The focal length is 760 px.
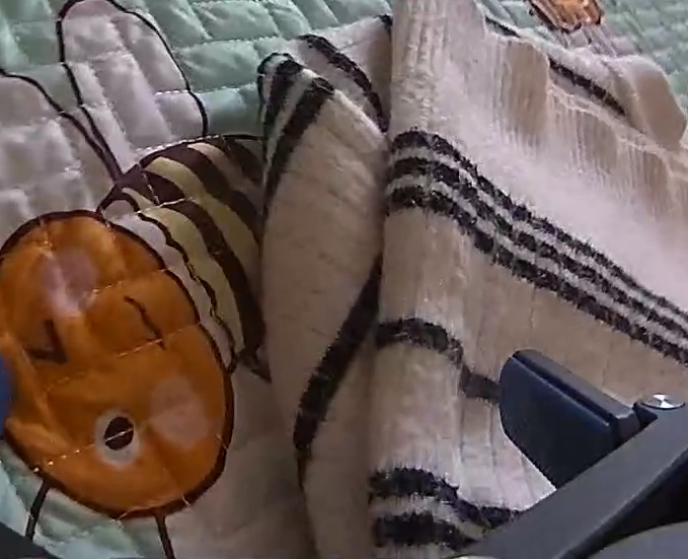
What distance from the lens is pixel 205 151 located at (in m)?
0.193

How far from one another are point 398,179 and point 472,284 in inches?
1.19

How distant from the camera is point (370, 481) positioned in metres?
0.146

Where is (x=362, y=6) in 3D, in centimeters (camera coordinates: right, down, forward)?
(0.8, -9.9, 26.6)

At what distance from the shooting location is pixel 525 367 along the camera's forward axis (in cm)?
13.3

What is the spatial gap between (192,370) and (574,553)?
0.360 ft

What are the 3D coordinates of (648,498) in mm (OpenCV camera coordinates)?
(33, 24, 76)

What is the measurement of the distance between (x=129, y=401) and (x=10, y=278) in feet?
0.115

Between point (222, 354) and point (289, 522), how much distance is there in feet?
0.133

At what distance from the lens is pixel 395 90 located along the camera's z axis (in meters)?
0.198

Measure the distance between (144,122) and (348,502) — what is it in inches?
4.17

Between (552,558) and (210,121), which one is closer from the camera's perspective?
(552,558)

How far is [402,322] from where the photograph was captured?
0.160 meters

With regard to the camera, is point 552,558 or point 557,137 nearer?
point 552,558

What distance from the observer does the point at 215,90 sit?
205mm

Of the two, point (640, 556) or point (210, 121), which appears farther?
point (210, 121)

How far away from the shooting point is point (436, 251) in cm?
16.9

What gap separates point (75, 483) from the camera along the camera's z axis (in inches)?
5.31

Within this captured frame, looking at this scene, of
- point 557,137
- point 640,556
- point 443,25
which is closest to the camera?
point 640,556

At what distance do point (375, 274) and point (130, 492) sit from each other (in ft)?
0.230

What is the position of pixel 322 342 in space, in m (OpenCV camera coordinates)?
(-0.004, 0.014, 0.164)

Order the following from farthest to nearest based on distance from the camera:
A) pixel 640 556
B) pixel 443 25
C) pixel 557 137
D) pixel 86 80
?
pixel 557 137 > pixel 443 25 > pixel 86 80 > pixel 640 556

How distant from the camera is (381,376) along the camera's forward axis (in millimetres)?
156
